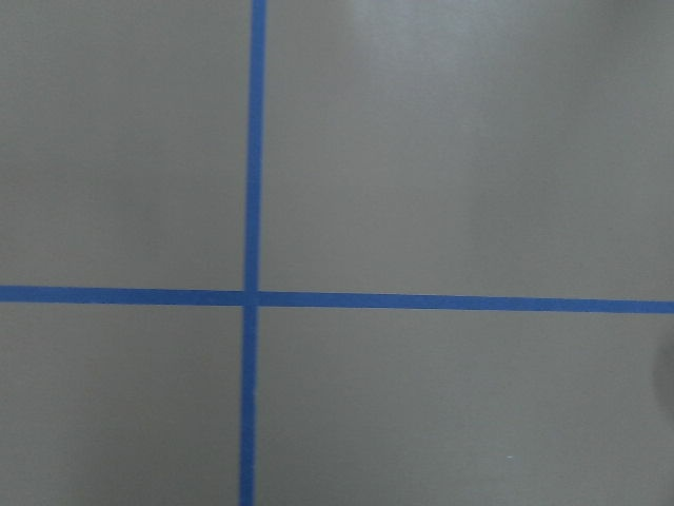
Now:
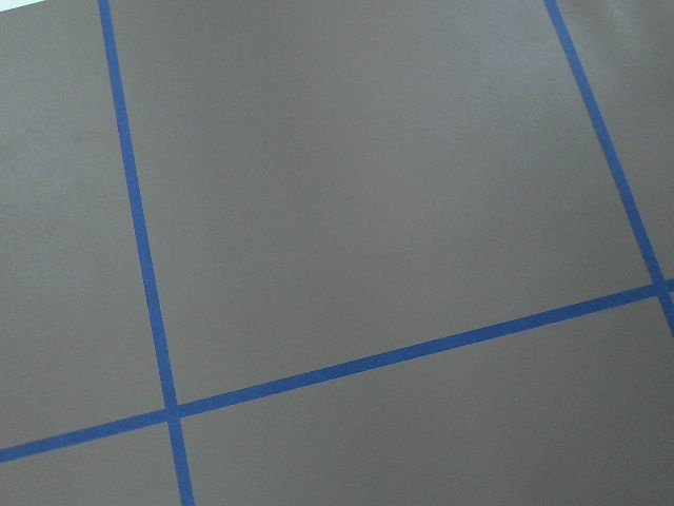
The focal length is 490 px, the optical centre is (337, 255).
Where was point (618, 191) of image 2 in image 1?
[248, 172]
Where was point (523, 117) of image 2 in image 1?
[168, 42]
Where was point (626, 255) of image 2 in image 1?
[225, 249]
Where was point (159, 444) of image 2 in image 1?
out of view
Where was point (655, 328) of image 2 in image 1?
[224, 341]
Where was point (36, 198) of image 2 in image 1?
out of view
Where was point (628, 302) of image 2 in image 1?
[205, 303]
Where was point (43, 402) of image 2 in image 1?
out of view
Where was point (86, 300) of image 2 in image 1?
out of view
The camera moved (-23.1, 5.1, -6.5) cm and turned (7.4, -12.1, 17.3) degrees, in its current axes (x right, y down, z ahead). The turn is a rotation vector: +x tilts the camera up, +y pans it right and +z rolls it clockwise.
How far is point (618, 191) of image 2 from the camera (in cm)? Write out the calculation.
Match in image 1: (248, 172)
Lens distortion: small
With the camera's turn undone = (248, 172) rotated by (-7.4, 12.1, -17.3) degrees = (341, 250)
Parallax in x = 341 - 618 = -277 px
Pixels from centre = 341 - 337 = 4 px
Depth = (focal length * move right - pixels from centre * move ahead) / parallax = (490 * (-23.1) - 4 * (-6.5)) / (-277) = (-11319 - (-26)) / (-277) = -11293 / (-277) = 40.8 cm
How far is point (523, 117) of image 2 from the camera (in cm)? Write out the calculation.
Match in image 1: (168, 42)
Lens distortion: small
With the camera's turn undone = (168, 42) rotated by (-7.4, 12.1, -17.3) degrees = (240, 161)
Parallax in x = 240 - 523 = -283 px
Pixels from centre = 240 - 337 = -97 px
Depth = (focal length * move right - pixels from centre * move ahead) / parallax = (490 * (-23.1) - (-97) * (-6.5)) / (-283) = (-11319 - 630.5) / (-283) = -11949.5 / (-283) = 42.2 cm
